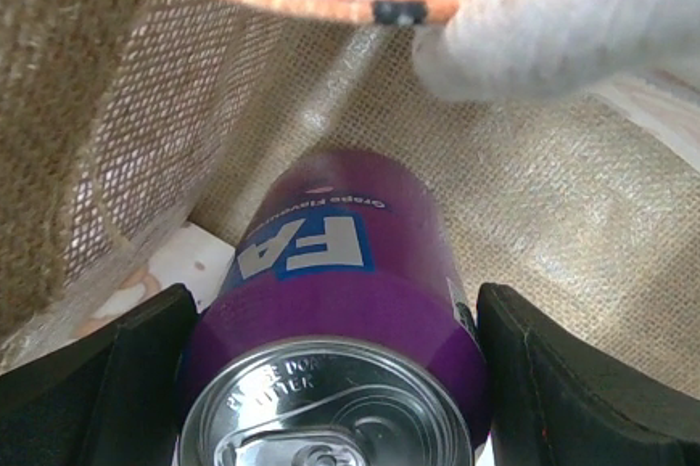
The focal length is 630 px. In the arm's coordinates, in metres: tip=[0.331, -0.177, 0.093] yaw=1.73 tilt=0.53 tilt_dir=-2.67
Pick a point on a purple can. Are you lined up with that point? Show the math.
Purple can: pixel (335, 370)
Spot straight below the gripper: (337, 297)
Gap right in the picture ≈ 0.010 m
Gap up in the picture ≈ 0.012 m (measured in the arm's xy plane; from this camera angle, the point appears below the landing spot)
Picture right, in the arm's axes = (cos(yaw), sin(yaw)) = (cos(1.73), sin(1.73)) = (-0.159, 0.987)
Picture up, in the arm's axes = (-sin(yaw), cos(yaw)) = (-0.987, -0.159)
Move = gap right × picture right + gap up × picture up = 0.010 × (-0.159, 0.987) + 0.012 × (-0.987, -0.159) = (-0.013, 0.008) m
Target = tip + move = (0.331, -0.177) + (-0.013, 0.008) = (0.318, -0.169) m
Length of the move = √((-0.013)² + 0.008²) = 0.015 m
Lined up (within 0.02 m)? 0.015 < 0.02, so yes
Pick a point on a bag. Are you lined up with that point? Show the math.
Bag: pixel (124, 65)
Spot straight below the gripper: (337, 297)
Gap right in the picture ≈ -0.024 m
Gap up in the picture ≈ 0.059 m
Picture right, in the arm's axes = (cos(yaw), sin(yaw)) = (cos(1.73), sin(1.73)) = (-0.159, 0.987)
Picture up, in the arm's axes = (-sin(yaw), cos(yaw)) = (-0.987, -0.159)
Move = gap right × picture right + gap up × picture up = -0.024 × (-0.159, 0.987) + 0.059 × (-0.987, -0.159) = (-0.054, -0.033) m
Target = tip + move = (0.331, -0.177) + (-0.054, -0.033) = (0.277, -0.210) m
Length of the move = √((-0.054)² + (-0.033)²) = 0.063 m
Lined up (within 0.02 m)? 0.063 ≥ 0.02, so no
